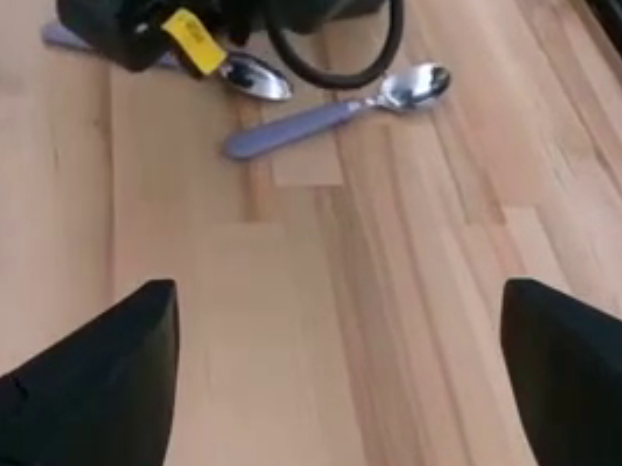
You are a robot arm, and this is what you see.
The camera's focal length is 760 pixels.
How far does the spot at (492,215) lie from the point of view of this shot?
About 0.469 metres.

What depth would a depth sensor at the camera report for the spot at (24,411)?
About 0.066 metres.

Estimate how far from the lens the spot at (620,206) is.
About 0.497 metres.

